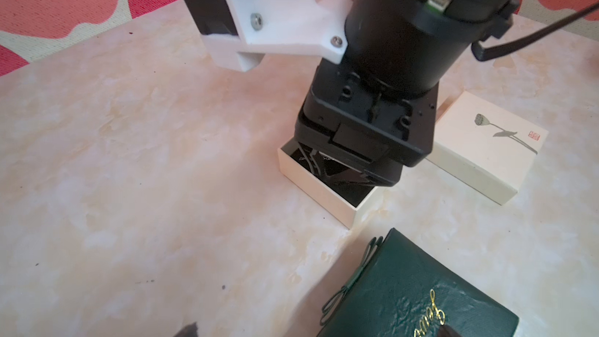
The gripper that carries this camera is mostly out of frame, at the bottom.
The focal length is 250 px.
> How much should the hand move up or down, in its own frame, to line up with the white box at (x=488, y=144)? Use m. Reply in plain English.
The up/down move of the end effector in its own frame that lines it up with the white box at (x=488, y=144) is 0.025 meters up.
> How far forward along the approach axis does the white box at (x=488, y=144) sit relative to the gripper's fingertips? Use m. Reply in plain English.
Measured along the approach axis, the fingertips are short of the white box at (x=488, y=144) by 0.158 meters.
